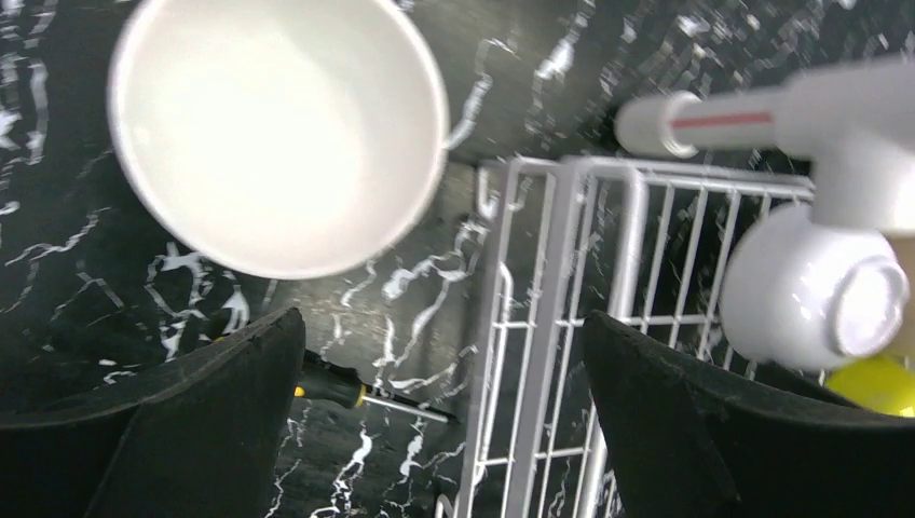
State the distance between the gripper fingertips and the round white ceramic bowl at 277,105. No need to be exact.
13cm, roughly.
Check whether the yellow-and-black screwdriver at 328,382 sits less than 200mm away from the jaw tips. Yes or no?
yes
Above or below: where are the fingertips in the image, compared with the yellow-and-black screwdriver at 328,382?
The fingertips appear above the yellow-and-black screwdriver at 328,382 in the image.
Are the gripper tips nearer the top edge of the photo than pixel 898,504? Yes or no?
Yes.
